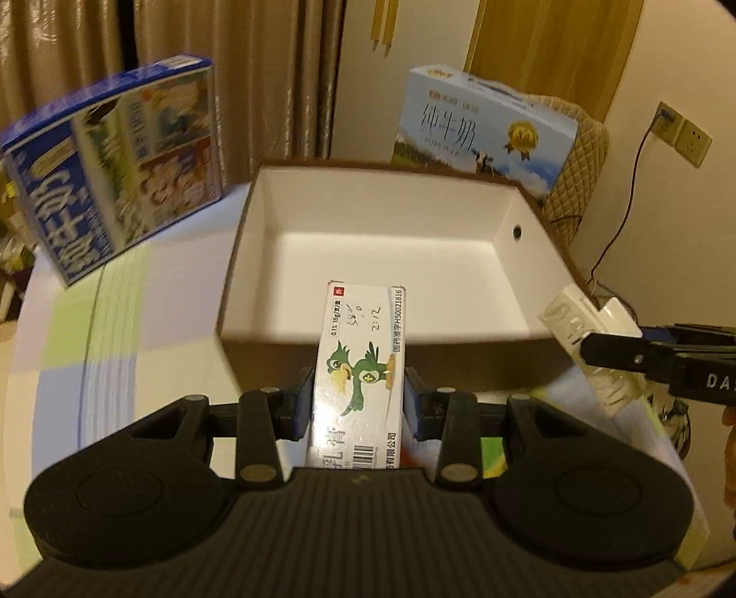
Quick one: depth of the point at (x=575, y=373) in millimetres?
366

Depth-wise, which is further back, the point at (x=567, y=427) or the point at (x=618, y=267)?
point at (x=618, y=267)

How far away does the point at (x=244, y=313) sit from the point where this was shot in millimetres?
297

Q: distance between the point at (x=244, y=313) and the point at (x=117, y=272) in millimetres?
235

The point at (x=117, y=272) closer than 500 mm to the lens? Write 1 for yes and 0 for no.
1

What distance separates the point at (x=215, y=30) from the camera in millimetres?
863

